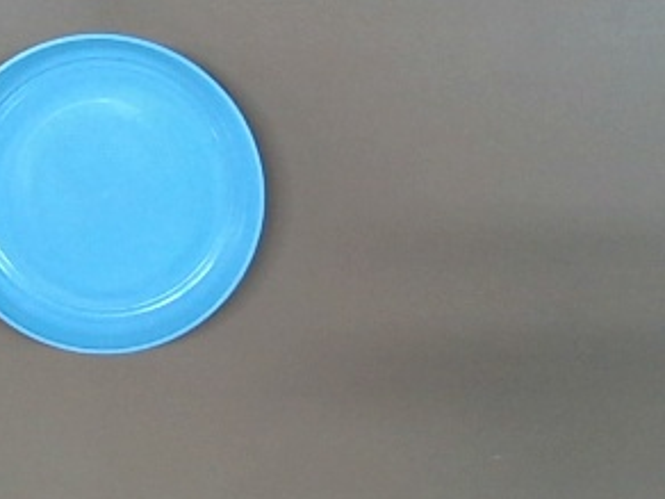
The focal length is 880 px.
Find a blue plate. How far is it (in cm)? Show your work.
Pixel: (101, 183)
Edge pixels: (101, 35), (101, 352)
Size in pixels = 352 - 35 = 317 px
True size ~ 20.0 cm
Depth = focal length * true size / size in pixels = 880 * 20.0 / 317 = 55.5 cm
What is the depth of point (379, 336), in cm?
58.4
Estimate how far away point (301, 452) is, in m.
0.599
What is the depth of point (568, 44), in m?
0.550
